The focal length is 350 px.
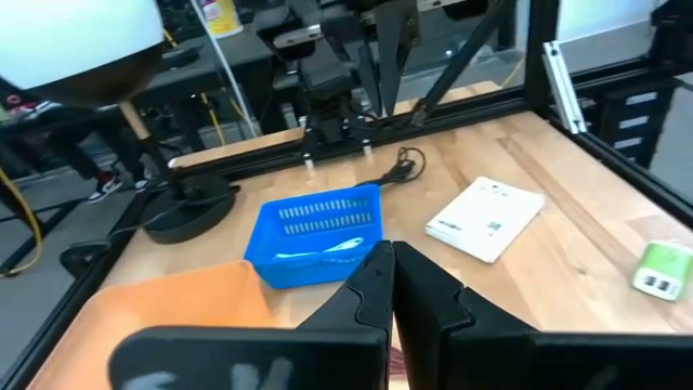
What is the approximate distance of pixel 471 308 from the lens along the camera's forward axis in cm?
6.5

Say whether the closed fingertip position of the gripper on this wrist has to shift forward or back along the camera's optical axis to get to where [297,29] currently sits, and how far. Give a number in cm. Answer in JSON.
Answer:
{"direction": "forward", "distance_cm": 17.6}

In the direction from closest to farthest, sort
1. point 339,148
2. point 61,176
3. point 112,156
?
point 339,148 < point 112,156 < point 61,176

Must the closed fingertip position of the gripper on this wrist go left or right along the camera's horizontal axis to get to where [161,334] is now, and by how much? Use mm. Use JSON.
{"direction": "left", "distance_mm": 29}

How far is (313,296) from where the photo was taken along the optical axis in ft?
1.286

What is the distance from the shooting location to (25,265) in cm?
224.1

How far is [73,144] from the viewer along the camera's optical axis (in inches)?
92.25

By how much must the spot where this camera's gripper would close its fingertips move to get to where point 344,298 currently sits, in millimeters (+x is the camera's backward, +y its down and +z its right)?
(41, 1, -11)

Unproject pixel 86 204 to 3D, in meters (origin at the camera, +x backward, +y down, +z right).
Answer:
(-2.770, 0.044, -2.106)

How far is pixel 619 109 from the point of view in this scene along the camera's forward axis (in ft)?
2.029

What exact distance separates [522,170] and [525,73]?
0.704 feet

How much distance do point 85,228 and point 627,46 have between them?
4.016 meters

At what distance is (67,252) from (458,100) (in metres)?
0.712

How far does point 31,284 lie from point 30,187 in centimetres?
178.4

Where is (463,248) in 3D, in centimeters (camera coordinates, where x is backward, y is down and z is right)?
(-39.2, 5.6, 12.8)

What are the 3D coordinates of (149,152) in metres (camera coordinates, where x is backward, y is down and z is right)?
(-0.525, -0.070, -0.301)

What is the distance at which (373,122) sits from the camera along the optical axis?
0.667 metres

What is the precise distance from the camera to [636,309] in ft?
0.991

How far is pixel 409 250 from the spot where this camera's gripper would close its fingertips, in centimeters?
1.4

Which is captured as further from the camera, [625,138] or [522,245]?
[625,138]

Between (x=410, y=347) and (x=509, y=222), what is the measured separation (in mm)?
354

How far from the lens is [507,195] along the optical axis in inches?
17.03

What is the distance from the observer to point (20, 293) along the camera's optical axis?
6.608ft

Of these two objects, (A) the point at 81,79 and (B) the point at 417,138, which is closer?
(A) the point at 81,79

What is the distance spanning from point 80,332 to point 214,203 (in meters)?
0.251

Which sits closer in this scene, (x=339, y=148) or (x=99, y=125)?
(x=339, y=148)

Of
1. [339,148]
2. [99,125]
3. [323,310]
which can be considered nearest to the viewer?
[323,310]
